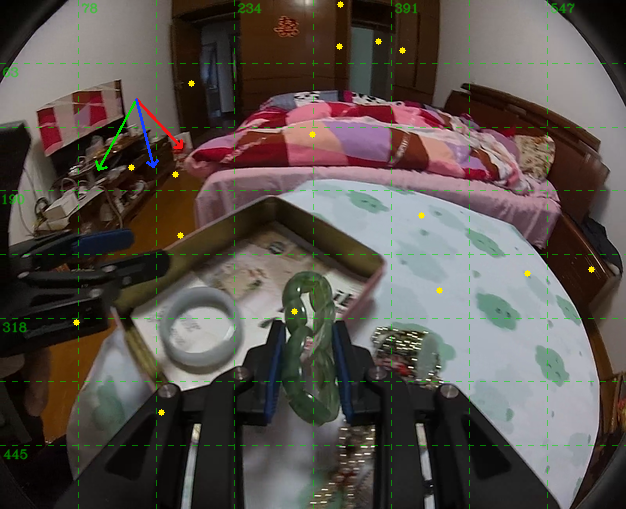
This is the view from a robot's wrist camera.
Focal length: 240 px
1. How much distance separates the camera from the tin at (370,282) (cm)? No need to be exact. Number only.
18
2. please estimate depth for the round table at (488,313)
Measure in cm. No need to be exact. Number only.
20
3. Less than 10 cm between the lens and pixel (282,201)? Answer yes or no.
No
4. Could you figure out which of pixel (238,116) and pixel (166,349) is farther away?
pixel (238,116)
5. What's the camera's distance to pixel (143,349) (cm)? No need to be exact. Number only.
15
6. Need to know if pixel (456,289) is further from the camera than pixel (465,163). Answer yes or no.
No
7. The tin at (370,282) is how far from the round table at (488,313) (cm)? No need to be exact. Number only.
16
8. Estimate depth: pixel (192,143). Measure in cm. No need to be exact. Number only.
284
